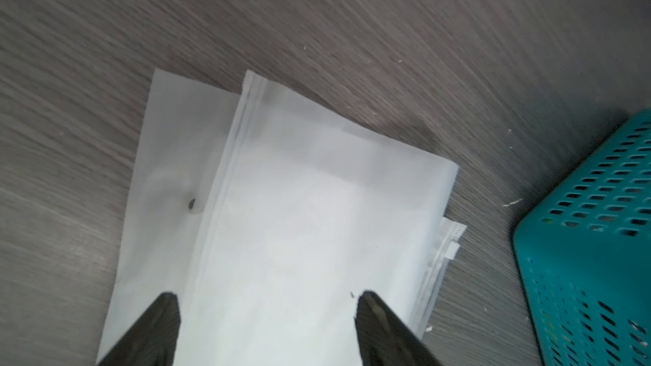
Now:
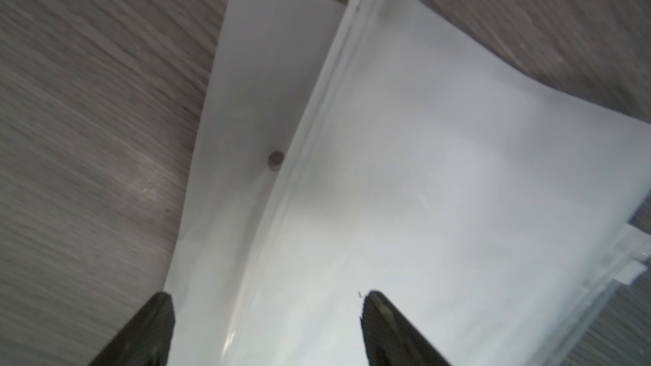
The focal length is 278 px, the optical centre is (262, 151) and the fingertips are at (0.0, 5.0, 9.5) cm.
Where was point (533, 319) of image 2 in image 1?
[400, 298]
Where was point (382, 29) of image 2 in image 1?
[266, 107]
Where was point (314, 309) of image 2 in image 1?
[243, 318]
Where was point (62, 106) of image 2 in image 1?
out of view
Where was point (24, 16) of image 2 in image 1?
out of view
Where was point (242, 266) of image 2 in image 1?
[182, 292]
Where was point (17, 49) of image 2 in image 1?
out of view
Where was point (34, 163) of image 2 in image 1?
out of view
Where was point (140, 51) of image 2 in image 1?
[63, 136]
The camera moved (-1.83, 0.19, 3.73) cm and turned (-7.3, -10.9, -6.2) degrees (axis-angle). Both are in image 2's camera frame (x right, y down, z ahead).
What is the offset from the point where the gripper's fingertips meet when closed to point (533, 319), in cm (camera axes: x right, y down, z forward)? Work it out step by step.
Same point in image 1: (400, 298)
Lens distortion: small
Corrected for the turn = (400, 298) rotated by (7.3, 10.9, 6.2) degrees = (445, 286)
Shift in x = 445 − 533 = -88 px
Pixels from centre = 445 − 262 = 183 px
Depth = (focal length × move right − pixels from centre × move ahead) ÷ shift = (278 × (-1.83) − 183 × 3.73) ÷ (-88) = (-508.74 − 682.59) ÷ (-88) = -1191.33 ÷ (-88) = 13.5 cm
Right of the camera ≈ 13.2 cm
Down from the camera ≈ 7.7 cm
From the fingertips = (right, down, depth) − fingertips = (13.2, 7.7, 13.5) − (0.0, 5.0, 9.5) = (13.2, 2.7, 4.0) cm
Would the fingertips close on that exact spot? no
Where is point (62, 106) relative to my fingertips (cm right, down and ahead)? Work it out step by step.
Same point in image 1: out of view, so can't triangulate
Estimated depth ≈ 9.4 cm
Right of the camera = (x − centre x) × depth ÷ focal length = (62 − 262) × 9.4 ÷ 278 = -6.8 cm
Down from the camera = (y − centre y) × depth ÷ focal length = (106 − 151) × 9.4 ÷ 278 = -1.5 cm
From the fingertips = (right, down, depth) − fingertips = (-6.8, -1.5, 9.4) − (0.0, 5.0, 9.5) = (-6.8, -6.5, -0.1) cm
Would the fingertips close on that exact spot? no
